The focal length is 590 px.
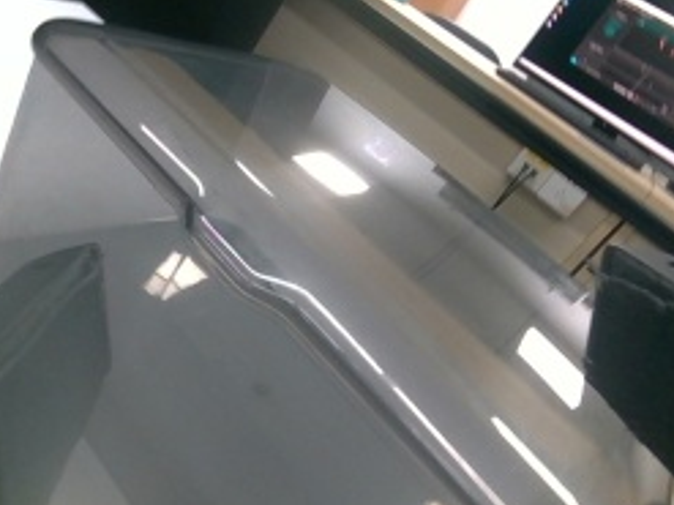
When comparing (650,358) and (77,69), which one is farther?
(77,69)

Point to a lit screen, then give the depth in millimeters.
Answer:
(661, 58), 1533 millimeters

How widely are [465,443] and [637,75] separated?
1687 mm

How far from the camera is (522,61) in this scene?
1714mm

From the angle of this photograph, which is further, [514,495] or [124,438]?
[124,438]

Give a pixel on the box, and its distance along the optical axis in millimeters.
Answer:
[266,427], 159 millimeters

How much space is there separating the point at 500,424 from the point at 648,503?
0.160 ft

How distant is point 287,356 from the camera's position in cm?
15.1

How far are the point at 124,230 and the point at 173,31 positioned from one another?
4.491 ft

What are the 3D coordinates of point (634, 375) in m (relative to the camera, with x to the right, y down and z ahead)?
(0.043, 0.018, 0.089)

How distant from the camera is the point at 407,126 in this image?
1.51 meters

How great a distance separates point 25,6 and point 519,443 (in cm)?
47.8

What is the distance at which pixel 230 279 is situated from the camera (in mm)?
154

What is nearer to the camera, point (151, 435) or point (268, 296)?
point (268, 296)

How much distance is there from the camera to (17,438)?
6.4 cm

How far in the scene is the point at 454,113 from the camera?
1.45 meters

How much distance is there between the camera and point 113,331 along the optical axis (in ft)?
0.61

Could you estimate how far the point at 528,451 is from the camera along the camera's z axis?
151mm

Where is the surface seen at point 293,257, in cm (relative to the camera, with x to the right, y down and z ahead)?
(-1.2, 0.1, 16.1)
